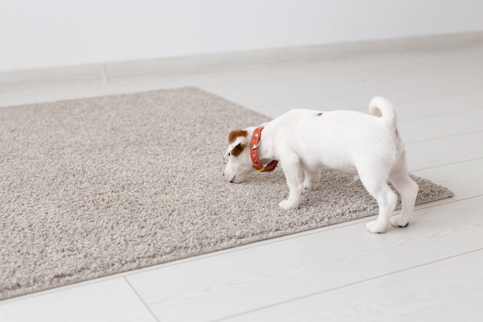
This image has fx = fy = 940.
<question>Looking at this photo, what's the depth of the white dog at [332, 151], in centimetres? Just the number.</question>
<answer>177.4</answer>
